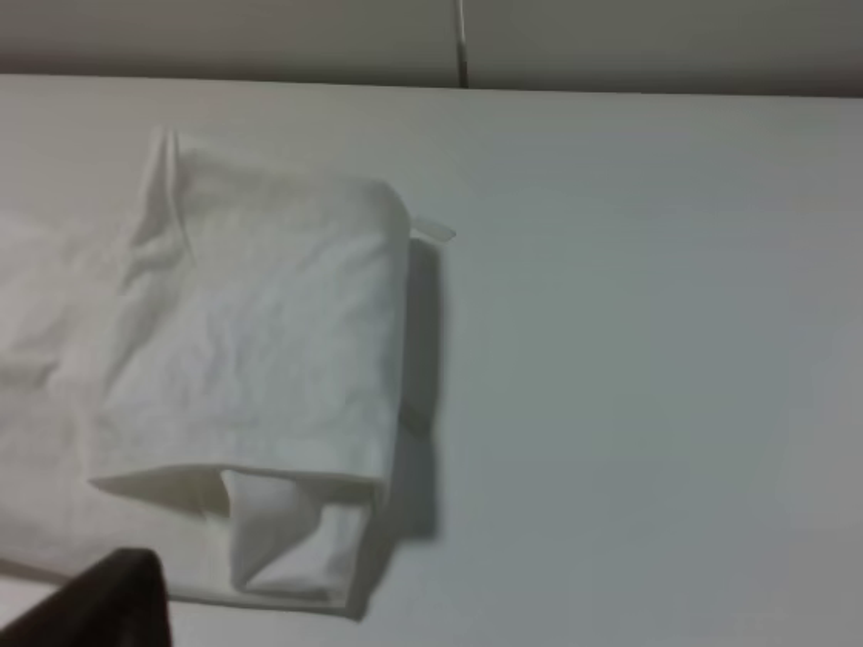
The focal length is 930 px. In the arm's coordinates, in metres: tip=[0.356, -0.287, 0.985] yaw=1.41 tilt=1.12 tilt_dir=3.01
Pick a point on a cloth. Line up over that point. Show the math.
Cloth: at (221, 365)
Spot straight below the gripper: below the image
Gap right in the image ≈ -0.145 m
Gap up in the image ≈ 0.245 m
Image right, in the arm's axes = (cos(yaw), sin(yaw)) = (cos(1.41), sin(1.41)) = (0.160, 0.987)
Image up, in the arm's axes = (-sin(yaw), cos(yaw)) = (-0.987, 0.160)
Move = gap right × image right + gap up × image up = -0.145 × (0.160, 0.987) + 0.245 × (-0.987, 0.160) = (-0.265, -0.104) m
Goal = tip + move = (0.356, -0.287) + (-0.265, -0.104) = (0.091, -0.391) m
Distance to move = √((-0.265)² + (-0.104)²) = 0.285 m
Lined up before the move (within 0.02 m)? 0.285 ≥ 0.02, so no
